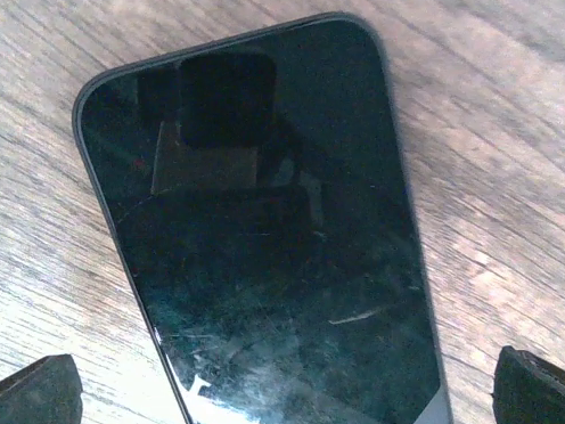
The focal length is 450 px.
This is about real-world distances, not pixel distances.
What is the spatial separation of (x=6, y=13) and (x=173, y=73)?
0.122 ft

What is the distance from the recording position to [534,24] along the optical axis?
0.111 m

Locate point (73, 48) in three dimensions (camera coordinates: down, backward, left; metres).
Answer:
(-0.036, -0.098, 0.046)

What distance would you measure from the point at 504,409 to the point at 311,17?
9.4 centimetres

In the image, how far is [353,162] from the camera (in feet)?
0.354

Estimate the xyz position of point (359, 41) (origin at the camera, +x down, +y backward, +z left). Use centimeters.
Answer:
(-3.9, -10.2, -1.7)

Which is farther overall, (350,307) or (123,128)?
(350,307)

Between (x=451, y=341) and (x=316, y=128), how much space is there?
0.256 feet

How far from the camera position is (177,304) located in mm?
109

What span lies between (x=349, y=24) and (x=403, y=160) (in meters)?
0.035

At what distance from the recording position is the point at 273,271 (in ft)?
0.364

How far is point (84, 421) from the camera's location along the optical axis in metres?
0.122

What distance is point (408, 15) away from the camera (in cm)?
10.6

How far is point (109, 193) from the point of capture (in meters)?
0.100

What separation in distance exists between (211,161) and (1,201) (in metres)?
0.050

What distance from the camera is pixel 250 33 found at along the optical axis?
0.099 meters

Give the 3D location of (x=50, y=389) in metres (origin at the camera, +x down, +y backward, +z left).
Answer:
(0.034, -0.084, 0.044)

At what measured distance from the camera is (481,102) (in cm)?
11.5
